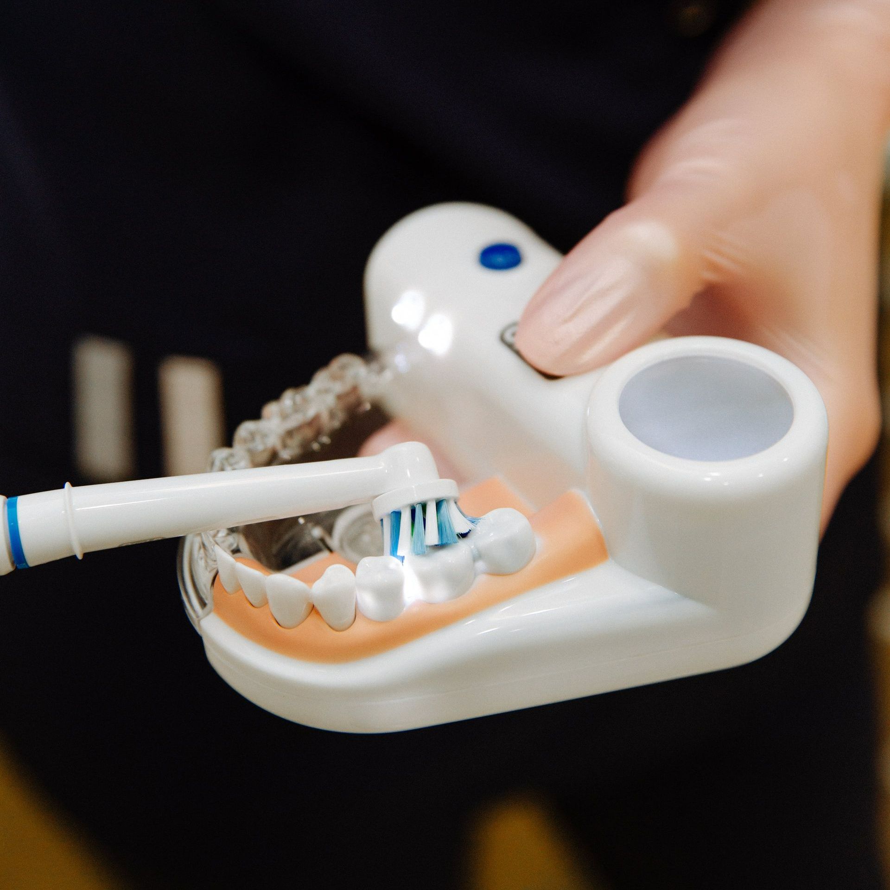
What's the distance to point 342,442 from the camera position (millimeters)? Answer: Depth: 281 millimeters.
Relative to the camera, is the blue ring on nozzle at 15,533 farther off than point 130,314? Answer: No
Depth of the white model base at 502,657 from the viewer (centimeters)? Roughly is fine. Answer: Close to 24 centimeters.
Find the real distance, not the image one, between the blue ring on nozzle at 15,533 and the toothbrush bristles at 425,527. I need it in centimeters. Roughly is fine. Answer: Roughly 6 centimeters.
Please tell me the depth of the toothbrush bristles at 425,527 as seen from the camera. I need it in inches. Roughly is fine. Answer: Maybe 9 inches.
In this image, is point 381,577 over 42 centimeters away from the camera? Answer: No
